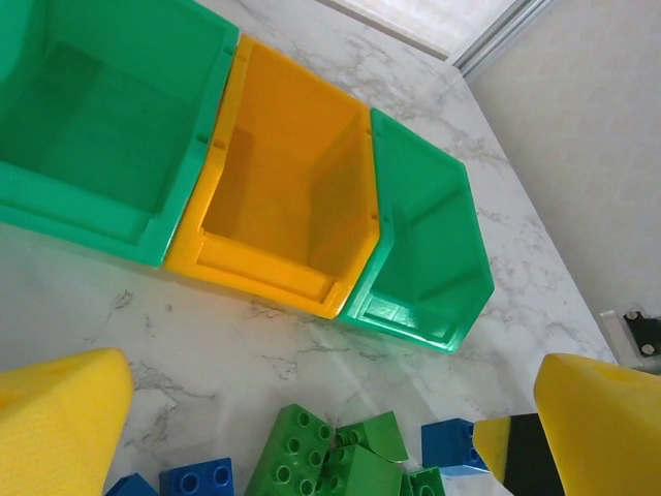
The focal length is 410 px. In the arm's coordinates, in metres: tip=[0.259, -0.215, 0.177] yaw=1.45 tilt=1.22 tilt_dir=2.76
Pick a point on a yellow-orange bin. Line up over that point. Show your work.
Yellow-orange bin: pixel (279, 226)
Where the gripper would land: (148, 454)
Offset right in the picture ~ 0.057 m
Offset up in the picture ~ 0.172 m
Picture right, in the arm's axes = (cos(yaw), sin(yaw)) = (cos(1.45), sin(1.45)) = (0.121, 0.993)
Picture up, in the arm's axes = (-sin(yaw), cos(yaw)) = (-0.993, 0.121)
Move = offset right * picture right + offset up * picture up = 0.057 * (0.121, 0.993) + 0.172 * (-0.993, 0.121) = (-0.164, 0.077) m
Target = tip + move = (0.259, -0.215) + (-0.164, 0.077) = (0.095, -0.138) m
Length of the move = sqrt((-0.164)**2 + 0.077**2) = 0.181 m
Lined up already (within 0.02 m)? 0.181 >= 0.02, so no
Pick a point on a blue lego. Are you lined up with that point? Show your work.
Blue lego: pixel (448, 448)
Where the gripper would land: (148, 454)
Offset right in the picture ~ 0.200 m
Offset up in the picture ~ 0.019 m
Picture right, in the arm's axes = (cos(yaw), sin(yaw)) = (cos(1.45), sin(1.45)) = (0.121, 0.993)
Picture up, in the arm's axes = (-sin(yaw), cos(yaw)) = (-0.993, 0.121)
Move = offset right * picture right + offset up * picture up = 0.200 * (0.121, 0.993) + 0.019 * (-0.993, 0.121) = (0.005, 0.201) m
Target = tip + move = (0.259, -0.215) + (0.005, 0.201) = (0.264, -0.014) m
Length of the move = sqrt(0.005**2 + 0.201**2) = 0.201 m
Lined up (within 0.02 m)? 0.201 >= 0.02, so no
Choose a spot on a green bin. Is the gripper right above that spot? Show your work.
Green bin: pixel (114, 83)
Where the gripper would land: (148, 454)
Offset right in the picture ~ -0.092 m
Offset up in the picture ~ 0.243 m
Picture right, in the arm's axes = (cos(yaw), sin(yaw)) = (cos(1.45), sin(1.45)) = (0.121, 0.993)
Picture up, in the arm's axes = (-sin(yaw), cos(yaw)) = (-0.993, 0.121)
Move = offset right * picture right + offset up * picture up = -0.092 * (0.121, 0.993) + 0.243 * (-0.993, 0.121) = (-0.252, -0.062) m
Target = tip + move = (0.259, -0.215) + (-0.252, -0.062) = (0.007, -0.277) m
Length of the move = sqrt((-0.252)**2 + (-0.062)**2) = 0.260 m
Lined up (within 0.02 m)? 0.260 >= 0.02, so no
